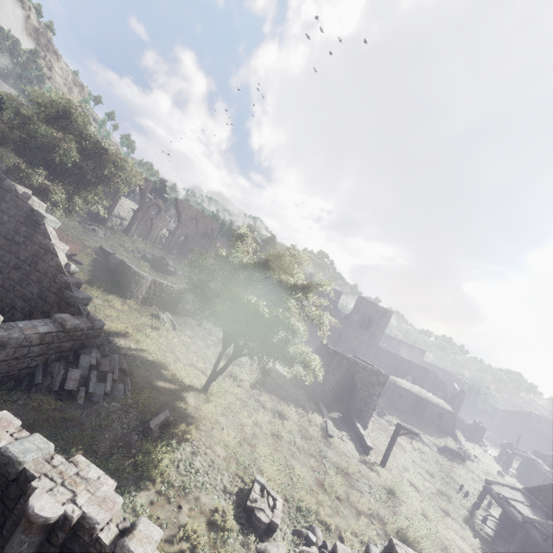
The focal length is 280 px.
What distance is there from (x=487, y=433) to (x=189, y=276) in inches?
3444

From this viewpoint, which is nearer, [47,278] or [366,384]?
[47,278]

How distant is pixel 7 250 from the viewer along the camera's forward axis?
12711 millimetres

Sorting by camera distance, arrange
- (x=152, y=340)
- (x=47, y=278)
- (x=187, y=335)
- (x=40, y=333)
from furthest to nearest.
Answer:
(x=187, y=335)
(x=152, y=340)
(x=47, y=278)
(x=40, y=333)

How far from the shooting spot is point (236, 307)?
14508 mm

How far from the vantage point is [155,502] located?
861cm

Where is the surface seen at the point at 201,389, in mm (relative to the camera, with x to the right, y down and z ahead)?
(-4371, 6595, 16172)

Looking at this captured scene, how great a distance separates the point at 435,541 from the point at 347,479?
15.6ft

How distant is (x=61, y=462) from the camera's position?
22.0 feet

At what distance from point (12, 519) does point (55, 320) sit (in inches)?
257

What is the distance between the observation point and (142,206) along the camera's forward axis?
44.7 metres

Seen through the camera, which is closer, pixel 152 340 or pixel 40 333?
pixel 40 333

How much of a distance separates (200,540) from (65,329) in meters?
8.51

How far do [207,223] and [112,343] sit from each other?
4289cm

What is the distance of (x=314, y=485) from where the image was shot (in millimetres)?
13953

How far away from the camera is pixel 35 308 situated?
12.1 meters

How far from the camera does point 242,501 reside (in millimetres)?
10266

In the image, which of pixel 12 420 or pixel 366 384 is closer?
pixel 12 420

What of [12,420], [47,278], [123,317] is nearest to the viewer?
[12,420]

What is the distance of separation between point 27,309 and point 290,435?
589 inches

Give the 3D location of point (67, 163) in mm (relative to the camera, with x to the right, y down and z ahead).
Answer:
(-12558, -6786, 16641)

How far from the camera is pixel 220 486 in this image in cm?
1043

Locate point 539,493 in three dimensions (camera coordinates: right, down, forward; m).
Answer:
(19.36, 15.99, 20.34)
